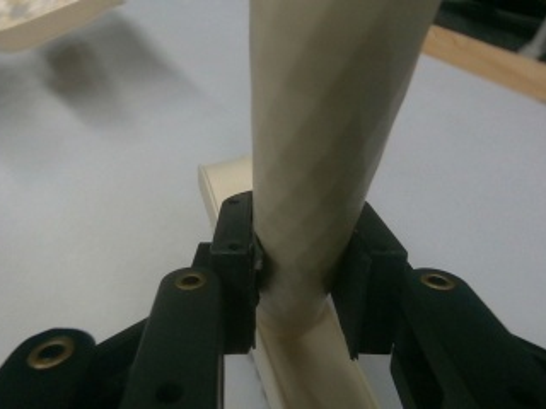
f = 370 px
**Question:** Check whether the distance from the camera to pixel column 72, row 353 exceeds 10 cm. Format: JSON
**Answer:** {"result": false}

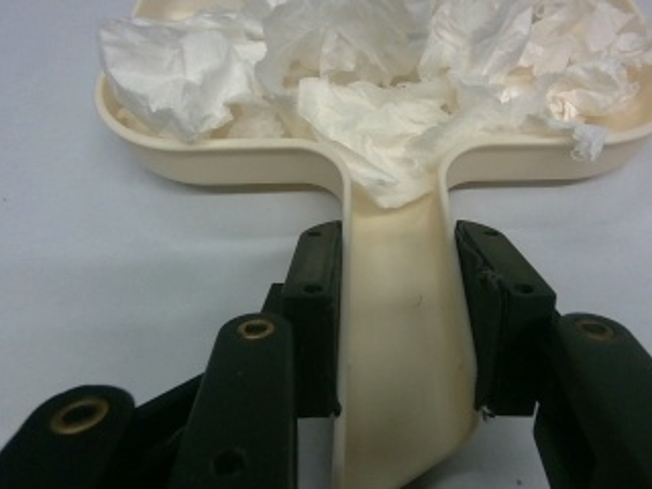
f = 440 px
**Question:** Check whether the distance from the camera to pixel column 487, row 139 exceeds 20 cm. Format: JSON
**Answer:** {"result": false}

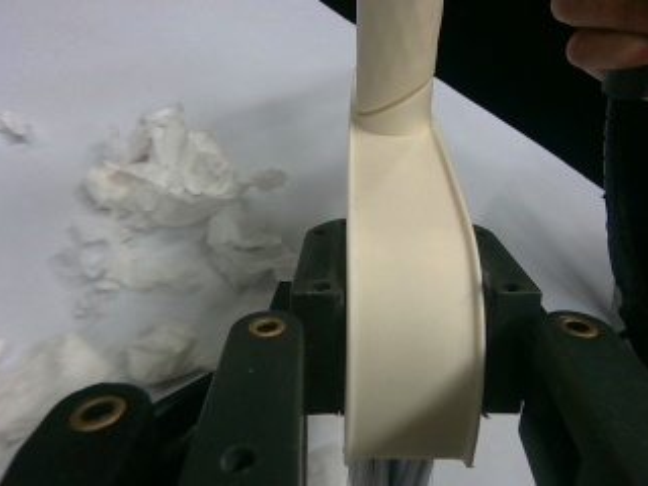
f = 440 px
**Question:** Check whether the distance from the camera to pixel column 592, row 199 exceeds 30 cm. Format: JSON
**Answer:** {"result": true}

